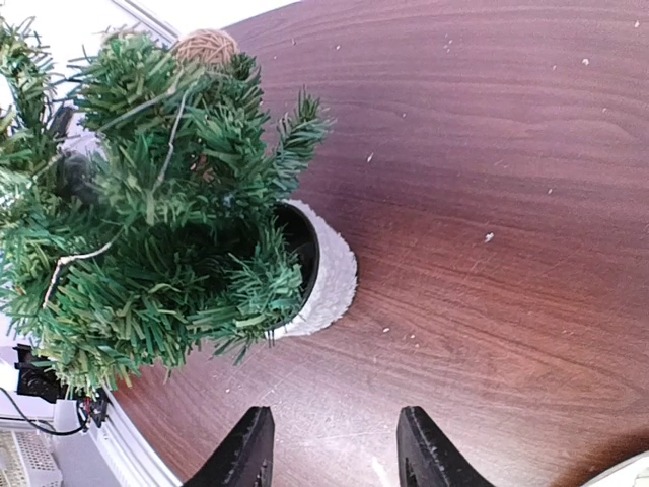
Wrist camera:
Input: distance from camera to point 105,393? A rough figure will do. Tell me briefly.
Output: 46cm or so.
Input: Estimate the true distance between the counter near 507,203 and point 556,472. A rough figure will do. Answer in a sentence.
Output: That's roughly 20cm.
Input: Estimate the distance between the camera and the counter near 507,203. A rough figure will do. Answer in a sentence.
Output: The camera is 23cm from the counter near 507,203.
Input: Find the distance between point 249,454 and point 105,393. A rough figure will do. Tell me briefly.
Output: Roughly 56cm in a straight line.
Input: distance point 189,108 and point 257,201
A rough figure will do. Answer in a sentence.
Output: They're about 6cm apart.
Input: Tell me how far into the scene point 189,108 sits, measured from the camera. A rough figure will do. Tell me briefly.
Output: Somewhere near 12cm.
